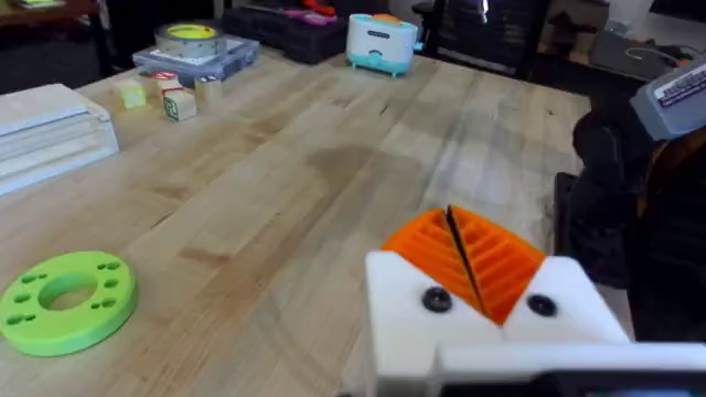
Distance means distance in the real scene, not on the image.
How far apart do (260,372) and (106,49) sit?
277.6 cm

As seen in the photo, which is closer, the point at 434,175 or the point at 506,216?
the point at 506,216

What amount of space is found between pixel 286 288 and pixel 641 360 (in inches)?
11.56

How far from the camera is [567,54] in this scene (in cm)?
172.6

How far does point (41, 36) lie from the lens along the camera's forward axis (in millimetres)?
3053

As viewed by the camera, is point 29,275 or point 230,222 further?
point 230,222

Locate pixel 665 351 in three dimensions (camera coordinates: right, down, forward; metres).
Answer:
(0.072, 0.034, 0.091)

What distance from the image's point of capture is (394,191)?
19.29 inches

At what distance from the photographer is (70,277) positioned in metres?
0.317

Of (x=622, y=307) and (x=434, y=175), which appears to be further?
(x=434, y=175)

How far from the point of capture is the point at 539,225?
0.470m

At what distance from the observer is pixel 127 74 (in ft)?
2.194

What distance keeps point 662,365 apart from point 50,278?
37.4cm

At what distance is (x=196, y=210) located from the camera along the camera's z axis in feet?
1.384

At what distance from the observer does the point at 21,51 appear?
9.135 feet

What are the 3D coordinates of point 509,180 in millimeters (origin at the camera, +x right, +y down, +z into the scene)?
(215, -30, 543)

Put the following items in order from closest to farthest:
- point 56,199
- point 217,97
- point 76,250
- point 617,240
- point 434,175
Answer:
point 76,250
point 56,199
point 617,240
point 434,175
point 217,97

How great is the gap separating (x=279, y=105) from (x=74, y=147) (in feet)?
0.947

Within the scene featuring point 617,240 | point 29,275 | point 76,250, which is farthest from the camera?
point 617,240

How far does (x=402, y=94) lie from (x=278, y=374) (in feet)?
1.888

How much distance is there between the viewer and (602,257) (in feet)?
1.376

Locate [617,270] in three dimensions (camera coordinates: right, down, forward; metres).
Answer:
(0.272, 0.070, 0.409)

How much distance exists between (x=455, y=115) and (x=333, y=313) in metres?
0.472
